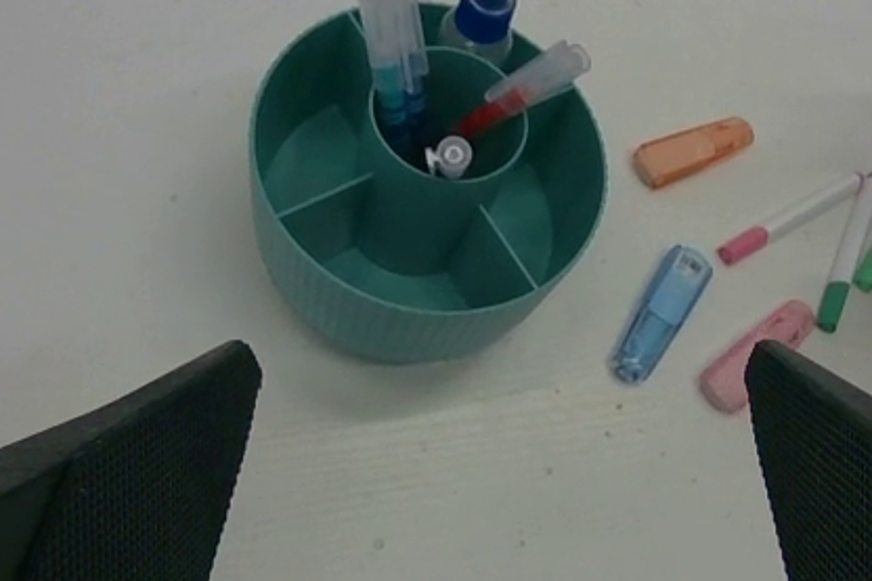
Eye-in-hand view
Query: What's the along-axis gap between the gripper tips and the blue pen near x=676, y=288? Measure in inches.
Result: around 7.9 inches
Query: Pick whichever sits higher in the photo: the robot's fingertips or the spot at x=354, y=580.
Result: the robot's fingertips
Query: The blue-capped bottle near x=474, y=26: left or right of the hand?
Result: left
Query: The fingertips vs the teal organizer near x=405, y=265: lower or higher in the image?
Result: lower
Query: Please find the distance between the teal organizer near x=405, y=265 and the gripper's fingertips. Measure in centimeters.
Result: around 23.3 centimeters
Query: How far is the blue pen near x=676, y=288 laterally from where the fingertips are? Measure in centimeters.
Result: right by 8.4 centimeters
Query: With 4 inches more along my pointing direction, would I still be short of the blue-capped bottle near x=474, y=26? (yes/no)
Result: yes
